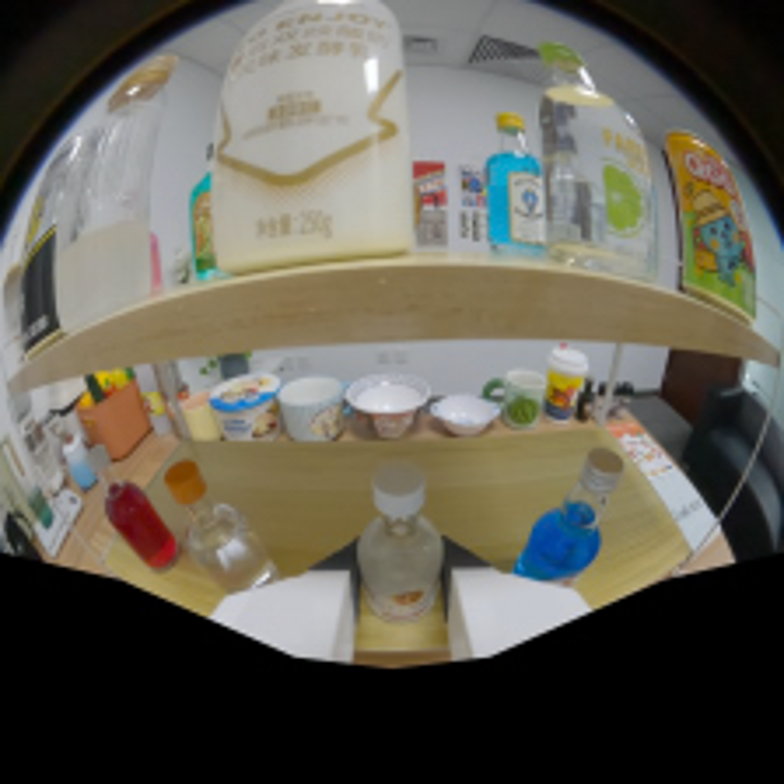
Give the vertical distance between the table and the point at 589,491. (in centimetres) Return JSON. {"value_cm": 8.7}
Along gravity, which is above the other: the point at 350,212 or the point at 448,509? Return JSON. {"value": "point at 350,212"}
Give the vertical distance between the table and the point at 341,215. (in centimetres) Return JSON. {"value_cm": 17.9}
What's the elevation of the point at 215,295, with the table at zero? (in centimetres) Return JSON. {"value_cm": 16.8}
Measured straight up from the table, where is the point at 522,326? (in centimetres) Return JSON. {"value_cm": 16.0}
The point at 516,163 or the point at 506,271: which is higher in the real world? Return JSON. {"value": "point at 516,163"}
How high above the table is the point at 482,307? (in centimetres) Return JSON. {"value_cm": 16.3}
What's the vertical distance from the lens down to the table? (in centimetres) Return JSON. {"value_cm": 17.1}
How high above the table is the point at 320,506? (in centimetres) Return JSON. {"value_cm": 0.0}
